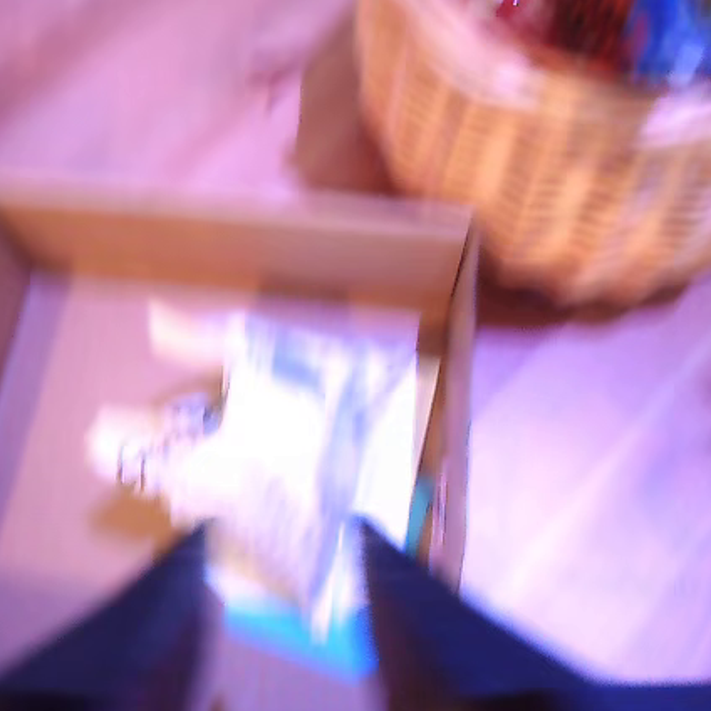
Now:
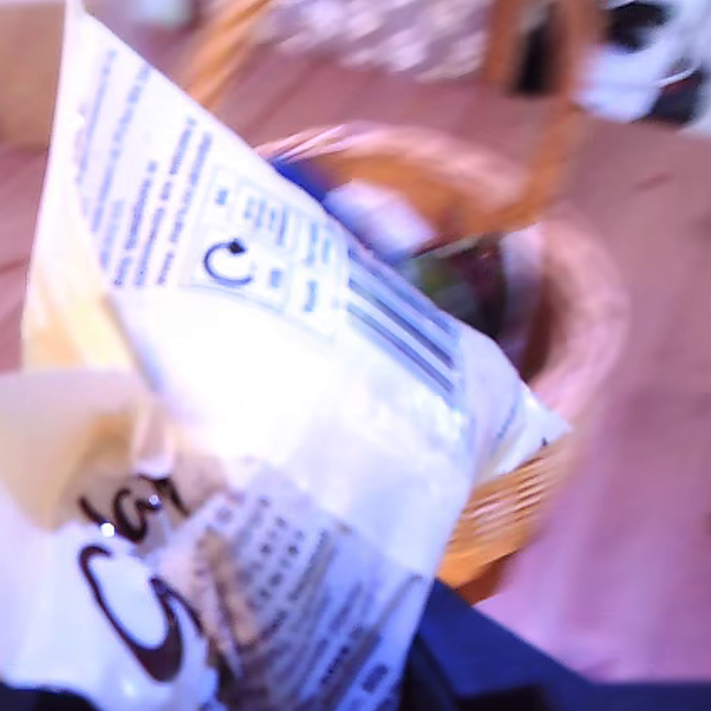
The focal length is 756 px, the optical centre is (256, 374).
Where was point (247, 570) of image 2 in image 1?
moved
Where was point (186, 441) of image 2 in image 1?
moved
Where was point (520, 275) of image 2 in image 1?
out of view
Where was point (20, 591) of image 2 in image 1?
moved
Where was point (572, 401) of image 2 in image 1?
out of view
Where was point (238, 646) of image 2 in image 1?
moved
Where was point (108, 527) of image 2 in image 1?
moved
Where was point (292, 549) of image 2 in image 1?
moved
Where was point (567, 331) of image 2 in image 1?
out of view
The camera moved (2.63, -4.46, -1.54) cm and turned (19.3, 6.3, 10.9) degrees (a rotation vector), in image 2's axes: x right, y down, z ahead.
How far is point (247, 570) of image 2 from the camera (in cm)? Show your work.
Same point in image 1: it moved, so can't triangulate
Depth ≈ 7.5 cm
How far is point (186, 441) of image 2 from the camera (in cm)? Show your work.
Same point in image 1: it moved, so can't triangulate
Depth ≈ 7.8 cm
